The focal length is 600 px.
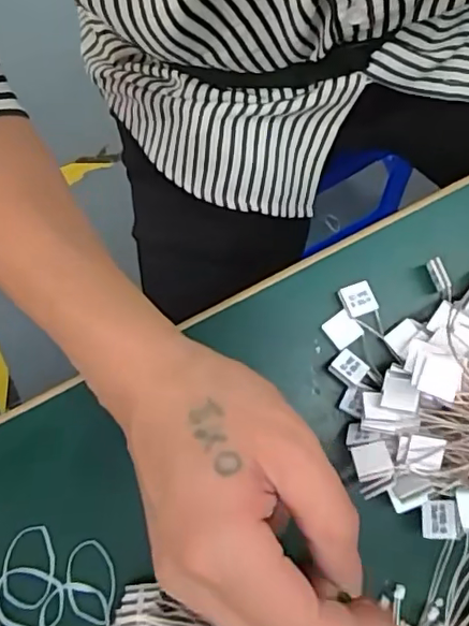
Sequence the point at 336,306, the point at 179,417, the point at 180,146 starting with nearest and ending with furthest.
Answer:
1. the point at 179,417
2. the point at 336,306
3. the point at 180,146

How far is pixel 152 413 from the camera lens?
0.789ft

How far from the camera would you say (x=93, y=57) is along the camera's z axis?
1.620ft

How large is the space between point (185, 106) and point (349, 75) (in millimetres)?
126

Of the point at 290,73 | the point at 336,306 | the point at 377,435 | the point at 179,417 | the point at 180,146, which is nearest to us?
the point at 179,417

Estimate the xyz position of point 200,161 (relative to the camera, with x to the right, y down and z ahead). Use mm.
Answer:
(-27, -120, 470)

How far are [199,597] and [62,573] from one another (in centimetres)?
10.0

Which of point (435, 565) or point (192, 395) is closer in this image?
point (192, 395)

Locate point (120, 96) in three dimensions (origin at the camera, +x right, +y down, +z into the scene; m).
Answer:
(-0.095, -0.181, 0.491)

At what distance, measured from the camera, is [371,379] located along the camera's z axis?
0.288 metres

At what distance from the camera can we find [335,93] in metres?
0.442

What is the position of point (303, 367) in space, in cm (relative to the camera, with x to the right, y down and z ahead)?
(3.4, 2.7, 30.1)

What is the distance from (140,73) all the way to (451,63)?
0.243 metres

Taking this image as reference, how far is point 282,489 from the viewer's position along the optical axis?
229mm

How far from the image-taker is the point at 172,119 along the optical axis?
467 mm

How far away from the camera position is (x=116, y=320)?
27.4 cm

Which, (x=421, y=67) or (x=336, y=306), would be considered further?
(x=421, y=67)

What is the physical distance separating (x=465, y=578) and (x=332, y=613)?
9.5 cm

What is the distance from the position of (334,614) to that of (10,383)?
2.984 ft

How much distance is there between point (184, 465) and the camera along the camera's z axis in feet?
0.731

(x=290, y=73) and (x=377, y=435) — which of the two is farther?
(x=290, y=73)

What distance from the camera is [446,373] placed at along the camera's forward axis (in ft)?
0.822

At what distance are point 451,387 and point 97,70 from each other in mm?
394
